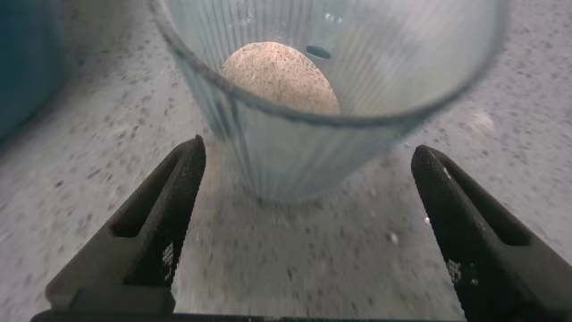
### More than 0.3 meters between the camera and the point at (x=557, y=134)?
no

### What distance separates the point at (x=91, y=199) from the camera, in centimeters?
14.8 centimeters

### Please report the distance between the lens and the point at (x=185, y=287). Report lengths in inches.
5.5 inches

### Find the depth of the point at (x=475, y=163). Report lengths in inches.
7.0 inches

